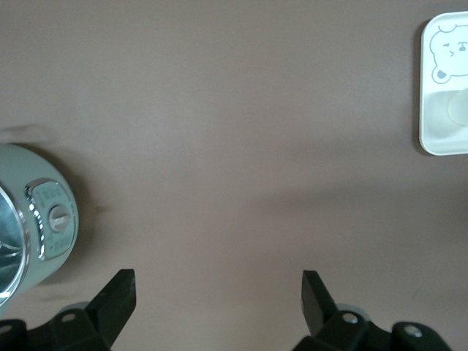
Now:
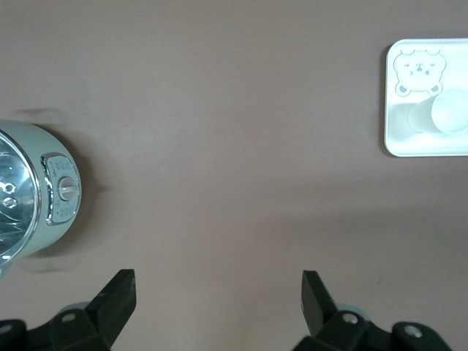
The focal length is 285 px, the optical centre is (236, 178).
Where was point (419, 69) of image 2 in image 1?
[461, 48]
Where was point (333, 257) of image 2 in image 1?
[361, 271]
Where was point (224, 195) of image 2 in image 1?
[236, 210]
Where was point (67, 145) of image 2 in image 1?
[57, 165]
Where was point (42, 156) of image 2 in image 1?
[27, 186]
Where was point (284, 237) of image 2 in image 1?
[305, 252]
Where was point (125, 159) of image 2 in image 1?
[123, 176]
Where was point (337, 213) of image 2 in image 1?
[365, 222]
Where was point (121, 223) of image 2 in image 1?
[125, 245]
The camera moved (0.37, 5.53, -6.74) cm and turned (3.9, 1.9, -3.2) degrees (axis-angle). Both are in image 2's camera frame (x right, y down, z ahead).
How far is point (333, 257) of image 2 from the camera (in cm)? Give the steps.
Same point in image 1: (361, 271)
Lens distortion: small
Corrected for the turn = (361, 271) rotated by (-3.9, -1.9, 3.2) degrees = (347, 298)
Disparity in y = 298 - 257 = 41 px
Pixels from centre = 298 - 178 = 120 px
Depth = (focal length * move down - pixels from centre * move ahead) / disparity = (285 * 5.53 - 120 * (-6.74)) / 41 = (1576.05 - (-808.8)) / 41 = 2384.85 / 41 = 58.2 cm
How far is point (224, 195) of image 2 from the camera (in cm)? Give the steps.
Same point in image 1: (236, 210)
Lens distortion: small
Corrected for the turn = (236, 210) rotated by (-3.9, -1.9, 3.2) degrees = (224, 230)
Disparity in y = 230 - 195 = 35 px
Pixels from centre = 230 - 178 = 52 px
Depth = (focal length * move down - pixels from centre * move ahead) / disparity = (285 * 5.53 - 52 * (-6.74)) / 35 = (1576.05 - (-350.48)) / 35 = 1926.53 / 35 = 55.0 cm
